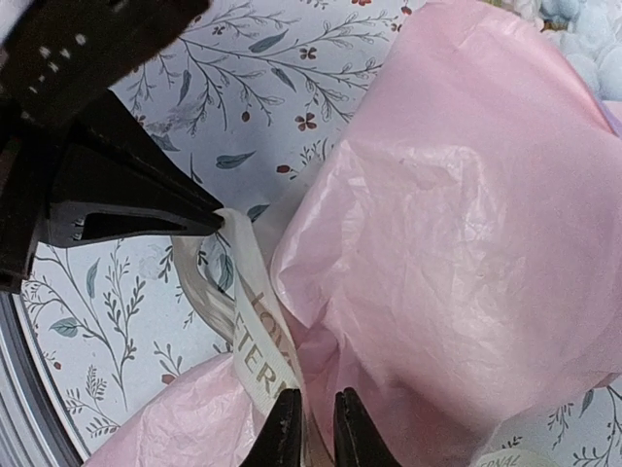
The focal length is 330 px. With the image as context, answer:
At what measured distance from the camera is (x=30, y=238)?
0.070m

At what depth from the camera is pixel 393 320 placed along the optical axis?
0.316 feet

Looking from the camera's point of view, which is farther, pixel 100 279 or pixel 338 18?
pixel 338 18

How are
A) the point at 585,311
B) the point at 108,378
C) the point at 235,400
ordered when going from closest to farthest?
the point at 585,311 < the point at 235,400 < the point at 108,378

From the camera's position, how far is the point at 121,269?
0.195 metres

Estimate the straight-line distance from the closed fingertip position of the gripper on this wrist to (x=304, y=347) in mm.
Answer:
21

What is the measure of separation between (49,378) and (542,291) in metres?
0.301

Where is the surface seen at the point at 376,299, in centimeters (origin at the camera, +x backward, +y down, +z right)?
(-10.0, 2.1, 2.0)

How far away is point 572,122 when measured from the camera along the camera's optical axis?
66mm

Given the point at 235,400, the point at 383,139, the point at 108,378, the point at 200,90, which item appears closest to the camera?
the point at 383,139

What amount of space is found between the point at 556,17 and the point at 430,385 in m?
0.175

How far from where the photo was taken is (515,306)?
0.234ft

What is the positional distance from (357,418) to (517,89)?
0.313 ft

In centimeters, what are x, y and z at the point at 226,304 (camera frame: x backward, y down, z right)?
(-18.2, 4.1, -4.9)

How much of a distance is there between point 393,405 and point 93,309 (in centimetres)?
20.1

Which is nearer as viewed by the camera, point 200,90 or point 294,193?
point 294,193

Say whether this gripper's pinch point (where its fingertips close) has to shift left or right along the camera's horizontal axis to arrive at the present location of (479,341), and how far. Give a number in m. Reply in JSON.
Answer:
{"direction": "right", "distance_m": 0.042}

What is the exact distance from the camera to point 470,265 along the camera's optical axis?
78 mm

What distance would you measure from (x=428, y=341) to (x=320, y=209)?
0.052m

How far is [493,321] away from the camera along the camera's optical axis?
7.4 cm

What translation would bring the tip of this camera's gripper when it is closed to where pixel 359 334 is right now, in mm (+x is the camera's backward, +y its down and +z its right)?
(-15, -17, 14)

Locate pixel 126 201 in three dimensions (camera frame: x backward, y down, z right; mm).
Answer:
(-101, -10, -64)

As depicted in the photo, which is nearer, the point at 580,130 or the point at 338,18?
the point at 580,130

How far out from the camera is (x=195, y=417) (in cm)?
13.0

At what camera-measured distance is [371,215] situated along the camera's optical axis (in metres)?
0.098

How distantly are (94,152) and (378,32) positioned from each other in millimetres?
220

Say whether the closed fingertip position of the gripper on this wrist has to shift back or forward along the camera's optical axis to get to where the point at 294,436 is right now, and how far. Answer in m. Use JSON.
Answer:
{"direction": "back", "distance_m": 0.027}
